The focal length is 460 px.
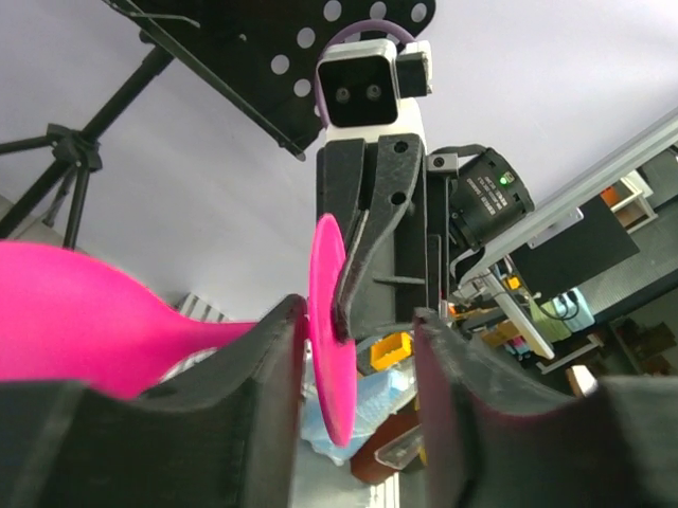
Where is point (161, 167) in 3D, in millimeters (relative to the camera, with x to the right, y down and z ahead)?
(-280, -137, 743)

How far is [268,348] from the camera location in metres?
0.098

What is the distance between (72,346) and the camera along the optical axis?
14.6 cm

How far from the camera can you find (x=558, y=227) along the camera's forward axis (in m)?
0.860

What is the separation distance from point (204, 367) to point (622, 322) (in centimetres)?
518.4

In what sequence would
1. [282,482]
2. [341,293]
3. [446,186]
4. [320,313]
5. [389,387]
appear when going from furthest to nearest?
[389,387]
[446,186]
[341,293]
[320,313]
[282,482]

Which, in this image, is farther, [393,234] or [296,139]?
[296,139]

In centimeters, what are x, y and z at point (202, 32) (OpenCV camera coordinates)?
(-14.0, -23.0, 48.2)

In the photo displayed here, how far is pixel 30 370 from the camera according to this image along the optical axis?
0.142m

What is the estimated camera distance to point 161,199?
0.777 m

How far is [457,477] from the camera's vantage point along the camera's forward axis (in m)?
0.071

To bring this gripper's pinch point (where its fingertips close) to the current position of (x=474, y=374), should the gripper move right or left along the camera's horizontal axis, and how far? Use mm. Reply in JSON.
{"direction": "right", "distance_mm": 18}

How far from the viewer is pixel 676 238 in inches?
170.76

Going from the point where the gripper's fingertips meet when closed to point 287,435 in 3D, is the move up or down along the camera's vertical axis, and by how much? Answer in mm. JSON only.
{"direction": "down", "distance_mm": 24}

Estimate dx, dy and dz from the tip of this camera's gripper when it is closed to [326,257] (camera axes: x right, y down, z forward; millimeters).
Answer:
(-11, -17, 9)

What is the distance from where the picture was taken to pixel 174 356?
15.7cm

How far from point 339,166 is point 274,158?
499 millimetres

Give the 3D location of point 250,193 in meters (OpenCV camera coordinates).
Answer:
(-0.143, -0.099, 0.757)

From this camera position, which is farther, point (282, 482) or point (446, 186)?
point (446, 186)

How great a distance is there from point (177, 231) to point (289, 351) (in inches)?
29.68

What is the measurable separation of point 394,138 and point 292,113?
38.3cm

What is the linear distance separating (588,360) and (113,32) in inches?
191.49

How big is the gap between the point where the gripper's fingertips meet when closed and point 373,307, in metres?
0.056

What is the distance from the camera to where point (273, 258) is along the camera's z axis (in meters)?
0.831

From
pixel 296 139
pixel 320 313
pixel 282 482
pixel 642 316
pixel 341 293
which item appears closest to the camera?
pixel 282 482

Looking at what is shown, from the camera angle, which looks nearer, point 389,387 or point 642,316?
point 389,387

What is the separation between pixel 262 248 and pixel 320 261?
0.682 metres
